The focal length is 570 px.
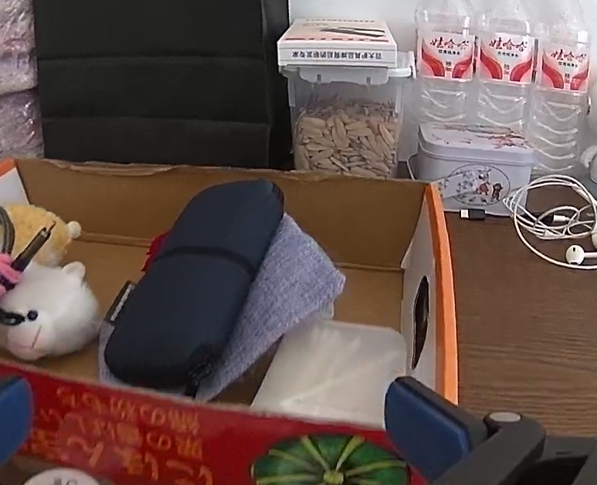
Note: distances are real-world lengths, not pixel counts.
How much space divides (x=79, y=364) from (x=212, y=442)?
0.14 metres

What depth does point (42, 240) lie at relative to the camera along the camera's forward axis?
11.60 inches

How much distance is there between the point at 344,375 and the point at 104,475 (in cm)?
11.6

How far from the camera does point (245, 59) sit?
50.3 cm

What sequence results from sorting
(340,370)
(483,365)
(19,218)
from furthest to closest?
1. (19,218)
2. (483,365)
3. (340,370)

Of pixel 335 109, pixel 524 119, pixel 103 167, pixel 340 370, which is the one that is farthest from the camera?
pixel 524 119

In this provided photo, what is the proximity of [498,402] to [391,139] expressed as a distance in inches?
11.09

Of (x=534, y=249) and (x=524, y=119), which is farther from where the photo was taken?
(x=524, y=119)

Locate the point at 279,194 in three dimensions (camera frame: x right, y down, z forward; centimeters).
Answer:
(-1.1, -2.8, 33.9)

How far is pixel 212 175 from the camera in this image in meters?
0.40

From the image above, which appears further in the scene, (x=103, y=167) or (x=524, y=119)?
(x=524, y=119)

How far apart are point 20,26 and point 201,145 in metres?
0.24

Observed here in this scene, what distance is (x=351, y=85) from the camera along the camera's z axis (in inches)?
19.02

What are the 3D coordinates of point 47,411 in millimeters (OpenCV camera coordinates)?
(-101, 70, 212)

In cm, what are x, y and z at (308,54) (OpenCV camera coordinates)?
(1.1, -15.0, 44.6)

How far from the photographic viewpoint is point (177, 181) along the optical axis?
1.333ft

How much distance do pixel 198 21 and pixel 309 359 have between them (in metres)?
0.36

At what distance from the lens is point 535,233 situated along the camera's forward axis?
467mm

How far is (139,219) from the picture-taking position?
0.43 meters

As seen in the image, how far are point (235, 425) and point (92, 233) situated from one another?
0.29 meters

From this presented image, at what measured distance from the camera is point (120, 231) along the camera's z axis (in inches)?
17.13

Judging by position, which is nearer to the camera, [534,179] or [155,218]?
[155,218]

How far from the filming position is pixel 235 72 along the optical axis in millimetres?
511
